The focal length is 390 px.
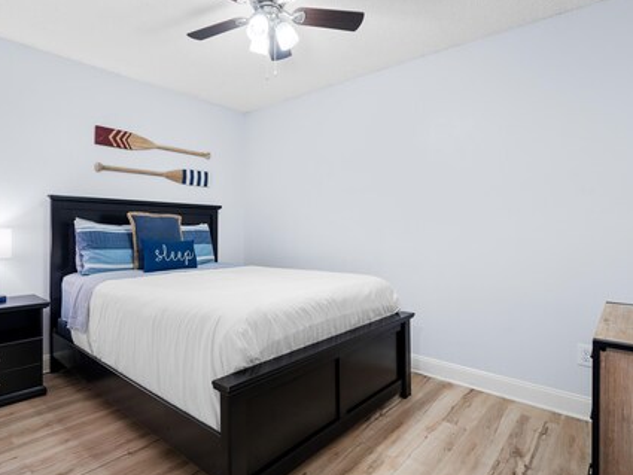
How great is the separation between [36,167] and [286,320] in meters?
2.50

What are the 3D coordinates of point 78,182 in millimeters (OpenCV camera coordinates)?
(-2054, -474, 3139)

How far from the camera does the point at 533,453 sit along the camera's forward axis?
87.8 inches

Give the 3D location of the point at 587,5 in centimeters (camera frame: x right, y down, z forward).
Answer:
(165, -144, 268)

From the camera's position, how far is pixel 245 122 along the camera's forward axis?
471 cm

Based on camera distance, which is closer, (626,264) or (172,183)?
(626,264)

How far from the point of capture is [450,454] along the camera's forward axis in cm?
216

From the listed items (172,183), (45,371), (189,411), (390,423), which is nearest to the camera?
(189,411)

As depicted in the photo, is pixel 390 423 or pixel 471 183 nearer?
pixel 390 423

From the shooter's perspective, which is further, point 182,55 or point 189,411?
point 182,55

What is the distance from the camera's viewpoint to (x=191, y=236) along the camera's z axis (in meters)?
3.72

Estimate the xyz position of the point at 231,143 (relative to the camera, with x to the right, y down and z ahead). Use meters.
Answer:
(-1.03, -1.11, 4.54)

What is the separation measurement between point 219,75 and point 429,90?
1.83 metres

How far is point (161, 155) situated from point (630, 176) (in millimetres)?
3628

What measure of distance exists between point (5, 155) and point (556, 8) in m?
3.92

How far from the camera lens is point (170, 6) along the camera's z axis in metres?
2.41

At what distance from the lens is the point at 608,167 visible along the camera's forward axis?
8.56 feet

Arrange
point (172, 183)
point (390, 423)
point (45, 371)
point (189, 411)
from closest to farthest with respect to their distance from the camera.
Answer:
1. point (189, 411)
2. point (390, 423)
3. point (45, 371)
4. point (172, 183)

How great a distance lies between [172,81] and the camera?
3.63 m

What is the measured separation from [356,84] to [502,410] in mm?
2848

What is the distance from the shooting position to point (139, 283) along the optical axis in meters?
2.46

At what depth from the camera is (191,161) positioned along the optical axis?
13.4ft

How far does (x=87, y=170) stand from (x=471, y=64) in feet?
10.5
